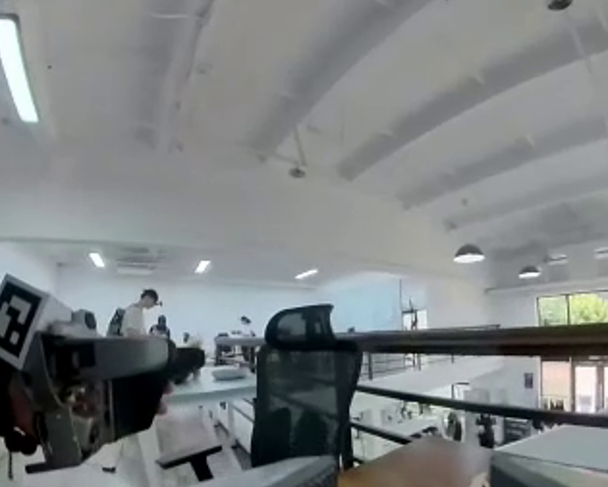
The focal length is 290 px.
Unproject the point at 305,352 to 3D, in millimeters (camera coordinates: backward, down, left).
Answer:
(-1107, 419, 7)

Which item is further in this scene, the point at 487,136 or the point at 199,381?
the point at 487,136

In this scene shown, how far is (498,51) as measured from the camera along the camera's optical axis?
243.6 cm

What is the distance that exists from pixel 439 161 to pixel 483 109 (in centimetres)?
136.6

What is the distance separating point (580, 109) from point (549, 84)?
2.325 feet

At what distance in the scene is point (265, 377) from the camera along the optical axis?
1.181 meters

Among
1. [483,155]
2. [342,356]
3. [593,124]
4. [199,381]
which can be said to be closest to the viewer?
[342,356]

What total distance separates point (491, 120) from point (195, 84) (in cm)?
351.2

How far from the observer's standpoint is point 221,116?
3.792 metres

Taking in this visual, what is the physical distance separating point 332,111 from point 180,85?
1803mm

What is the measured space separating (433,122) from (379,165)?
4.573 ft

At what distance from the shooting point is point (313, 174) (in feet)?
16.802

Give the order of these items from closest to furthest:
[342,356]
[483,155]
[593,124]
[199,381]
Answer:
1. [342,356]
2. [199,381]
3. [593,124]
4. [483,155]

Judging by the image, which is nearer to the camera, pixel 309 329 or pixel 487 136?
pixel 309 329

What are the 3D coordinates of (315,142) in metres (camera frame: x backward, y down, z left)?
(-4.490, -1.507, -0.127)

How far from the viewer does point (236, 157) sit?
177.67 inches

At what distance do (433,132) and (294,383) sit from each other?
3902 mm

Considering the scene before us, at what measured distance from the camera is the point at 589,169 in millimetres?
3296

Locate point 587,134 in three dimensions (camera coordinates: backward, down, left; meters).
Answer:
(-2.763, -1.801, -3.617)

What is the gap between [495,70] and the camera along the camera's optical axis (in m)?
2.692

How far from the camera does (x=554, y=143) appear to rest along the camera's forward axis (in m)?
3.194

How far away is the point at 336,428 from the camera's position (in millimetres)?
869
